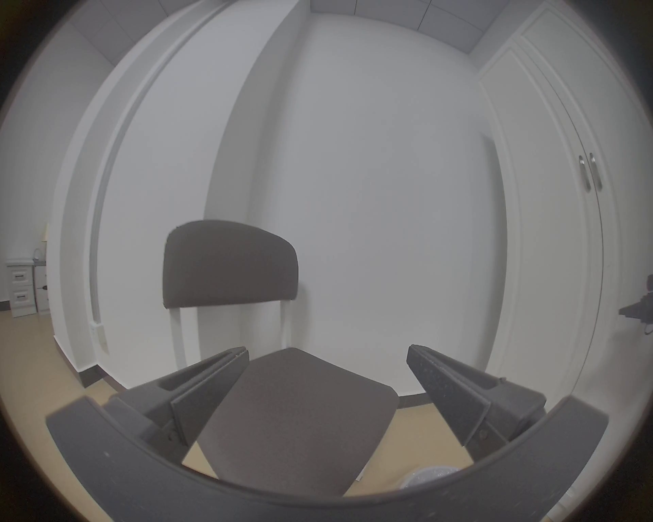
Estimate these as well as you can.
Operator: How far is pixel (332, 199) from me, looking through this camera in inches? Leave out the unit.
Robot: 27.1
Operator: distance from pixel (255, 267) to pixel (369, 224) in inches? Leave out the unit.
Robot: 18.4
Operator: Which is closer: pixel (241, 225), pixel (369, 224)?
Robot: pixel (241, 225)
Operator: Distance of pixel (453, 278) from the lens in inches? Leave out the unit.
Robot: 28.3
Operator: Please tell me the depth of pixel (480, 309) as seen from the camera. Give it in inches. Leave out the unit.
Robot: 28.7
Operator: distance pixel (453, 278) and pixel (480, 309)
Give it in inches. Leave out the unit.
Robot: 10.8
